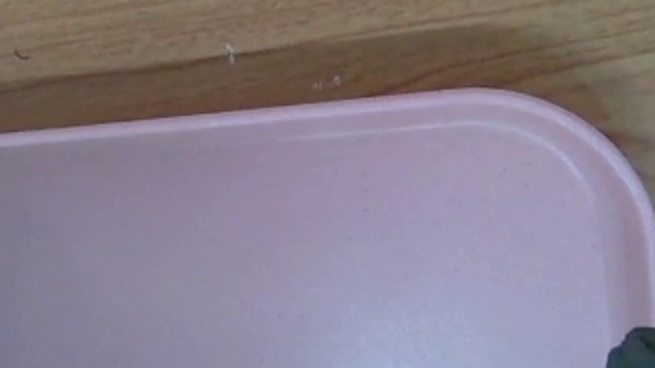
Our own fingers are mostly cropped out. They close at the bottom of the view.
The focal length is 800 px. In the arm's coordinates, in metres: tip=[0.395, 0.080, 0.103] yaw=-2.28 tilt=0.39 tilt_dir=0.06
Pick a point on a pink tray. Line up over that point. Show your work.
Pink tray: pixel (283, 336)
Going straight down, the gripper lands at: (340, 165)
Offset right in the image ≈ -0.012 m
Offset up in the image ≈ -0.044 m
Image right, in the arm's axes = (cos(yaw), sin(yaw)) = (cos(-2.28), sin(-2.28)) = (-0.651, -0.759)
Image up, in the arm's axes = (-sin(yaw), cos(yaw)) = (0.759, -0.651)
Move = offset right × image right + offset up × image up = -0.012 × (-0.651, -0.759) + (-0.044) × (0.759, -0.651) = (-0.026, 0.038) m
Target = tip + move = (0.395, 0.080) + (-0.026, 0.038) = (0.369, 0.118) m
Distance to move = √((-0.026)² + 0.038²) = 0.046 m
Lined up before moving (within 0.02 m)? 0.046 ≥ 0.02, so no
